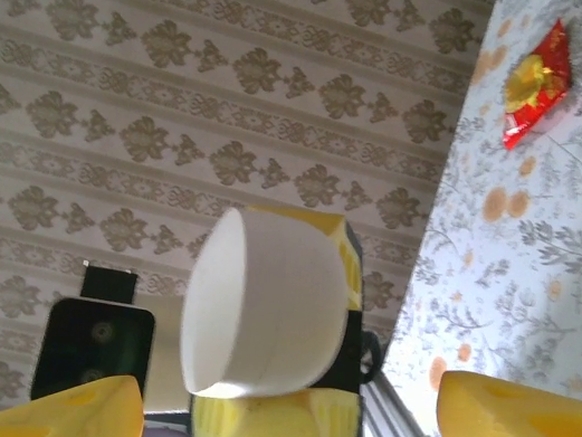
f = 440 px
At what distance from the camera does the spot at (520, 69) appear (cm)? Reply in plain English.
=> In camera coordinates, the spot at (520, 69) has a depth of 46.1 cm.
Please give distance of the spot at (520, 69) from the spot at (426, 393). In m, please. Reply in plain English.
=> The spot at (520, 69) and the spot at (426, 393) sit about 0.376 m from each other.
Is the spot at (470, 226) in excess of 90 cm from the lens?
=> No.
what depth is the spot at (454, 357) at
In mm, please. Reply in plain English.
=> Relative to the camera, the spot at (454, 357) sits at a depth of 479 mm.
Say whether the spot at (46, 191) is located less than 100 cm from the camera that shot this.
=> Yes.
